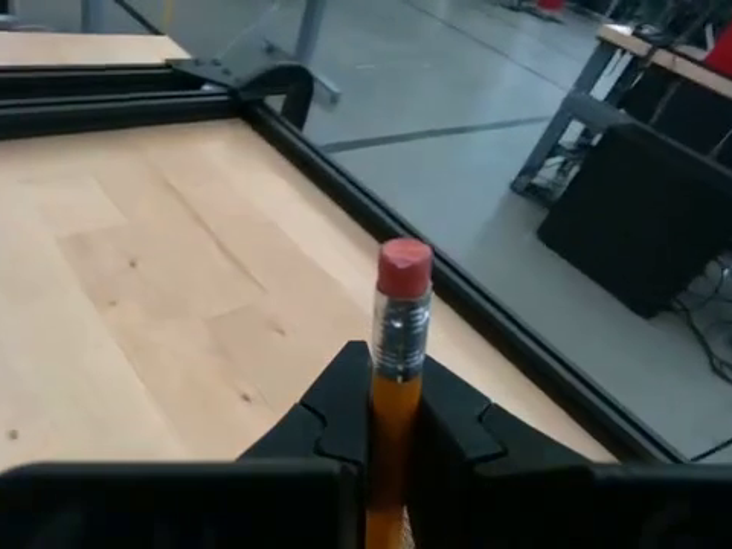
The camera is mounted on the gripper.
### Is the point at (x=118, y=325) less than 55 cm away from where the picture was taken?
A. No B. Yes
B

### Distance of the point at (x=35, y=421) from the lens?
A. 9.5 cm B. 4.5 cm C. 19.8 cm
C

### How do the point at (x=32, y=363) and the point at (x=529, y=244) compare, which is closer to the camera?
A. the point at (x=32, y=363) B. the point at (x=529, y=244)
A

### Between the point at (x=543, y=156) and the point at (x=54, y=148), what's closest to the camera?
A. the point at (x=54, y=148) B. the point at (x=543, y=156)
A

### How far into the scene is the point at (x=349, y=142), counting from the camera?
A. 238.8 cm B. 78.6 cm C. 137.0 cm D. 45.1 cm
A

